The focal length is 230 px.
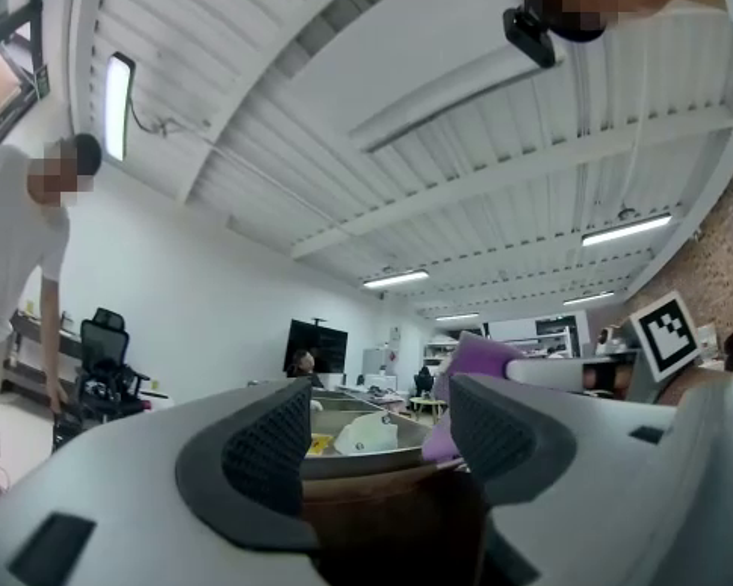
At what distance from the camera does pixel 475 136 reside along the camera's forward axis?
147.7 cm

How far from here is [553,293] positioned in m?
4.180

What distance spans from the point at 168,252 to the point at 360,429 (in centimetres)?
317.6

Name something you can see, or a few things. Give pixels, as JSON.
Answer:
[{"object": "cloth", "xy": [473, 358]}]

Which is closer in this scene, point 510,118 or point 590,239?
point 510,118

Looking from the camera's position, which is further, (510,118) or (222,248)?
(222,248)

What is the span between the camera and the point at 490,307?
4905 millimetres

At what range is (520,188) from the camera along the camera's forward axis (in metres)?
1.894

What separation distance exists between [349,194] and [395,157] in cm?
74.3

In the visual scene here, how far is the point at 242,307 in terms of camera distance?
3.143 m

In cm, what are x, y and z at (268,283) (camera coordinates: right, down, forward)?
(-156.1, -13.5, 349.6)

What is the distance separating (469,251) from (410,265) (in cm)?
108.1

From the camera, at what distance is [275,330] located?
3.541 metres

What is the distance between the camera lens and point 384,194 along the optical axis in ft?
7.722

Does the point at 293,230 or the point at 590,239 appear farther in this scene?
the point at 293,230

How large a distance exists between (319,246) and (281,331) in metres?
1.511

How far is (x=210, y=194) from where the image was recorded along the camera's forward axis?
247.0 cm

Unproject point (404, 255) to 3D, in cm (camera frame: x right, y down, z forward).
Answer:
(62.5, -61.1, 369.9)
